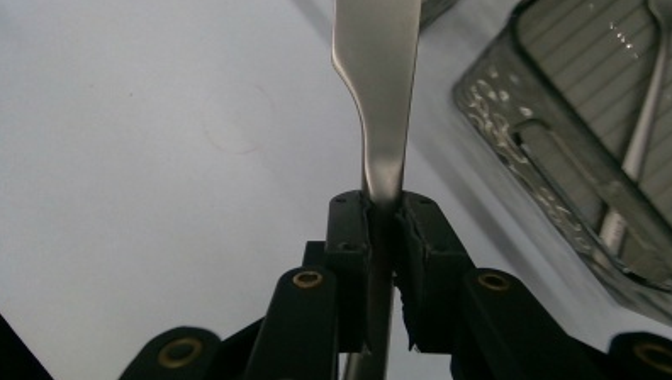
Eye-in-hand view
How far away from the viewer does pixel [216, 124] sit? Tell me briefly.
7.8 inches or so.

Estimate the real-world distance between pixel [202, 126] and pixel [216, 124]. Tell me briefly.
Roughly 0.3 inches in a straight line.

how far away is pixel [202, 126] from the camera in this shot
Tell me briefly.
Depth: 7.8 inches.

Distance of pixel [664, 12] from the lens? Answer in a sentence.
It's roughly 7.4 inches from the lens.

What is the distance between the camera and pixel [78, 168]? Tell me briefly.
Looks like 8.0 inches.

